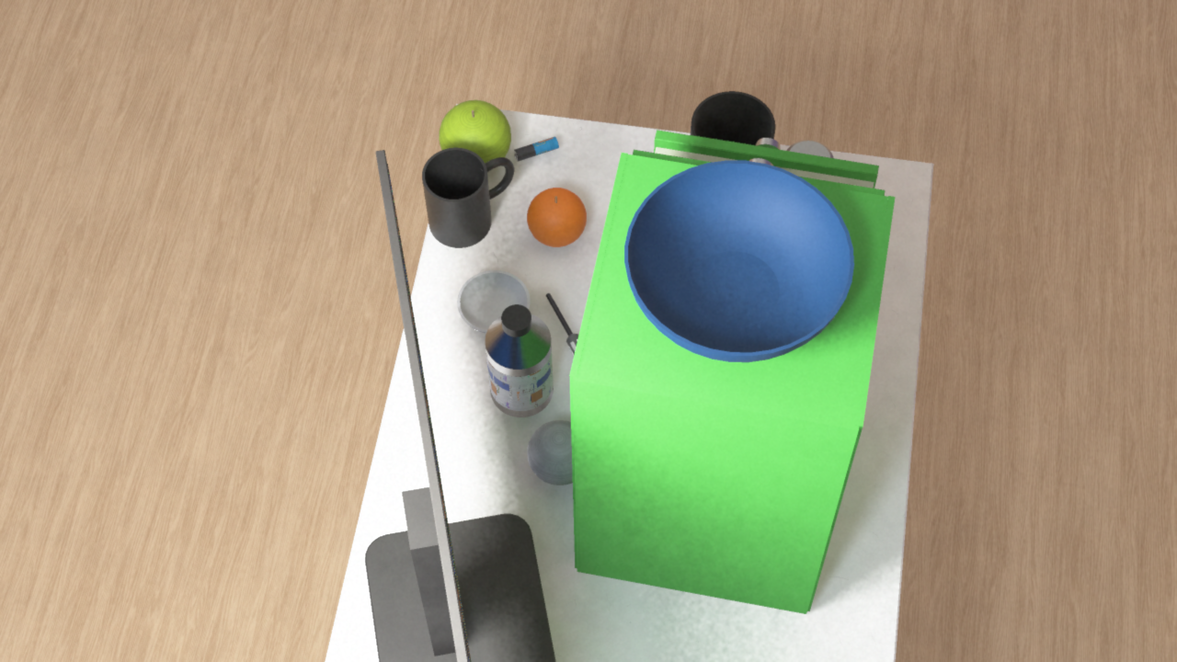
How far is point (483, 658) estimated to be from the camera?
1.789 m

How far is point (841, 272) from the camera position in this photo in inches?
58.47

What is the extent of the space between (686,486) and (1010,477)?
113.6cm

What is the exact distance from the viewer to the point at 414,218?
284.5 cm

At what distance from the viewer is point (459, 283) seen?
2.009 m

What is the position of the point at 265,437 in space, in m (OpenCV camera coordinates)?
(-0.468, 0.154, 2.662)

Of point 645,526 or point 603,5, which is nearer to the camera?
point 645,526

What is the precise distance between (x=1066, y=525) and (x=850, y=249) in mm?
1255

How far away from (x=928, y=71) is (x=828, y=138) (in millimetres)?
216

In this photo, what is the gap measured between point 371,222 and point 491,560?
3.624 feet

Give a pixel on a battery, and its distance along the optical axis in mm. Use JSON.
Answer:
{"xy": [536, 149], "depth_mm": 2080}

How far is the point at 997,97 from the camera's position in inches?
116.29

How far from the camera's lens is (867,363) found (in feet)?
4.884

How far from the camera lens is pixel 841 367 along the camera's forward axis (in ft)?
4.881

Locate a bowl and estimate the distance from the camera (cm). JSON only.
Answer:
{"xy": [490, 297], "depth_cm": 199.6}

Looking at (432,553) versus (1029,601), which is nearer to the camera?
(432,553)

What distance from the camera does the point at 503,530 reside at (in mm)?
1855

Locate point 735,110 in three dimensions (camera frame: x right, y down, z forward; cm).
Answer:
(16.1, -24.2, 201.9)

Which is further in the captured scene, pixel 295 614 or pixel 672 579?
pixel 295 614
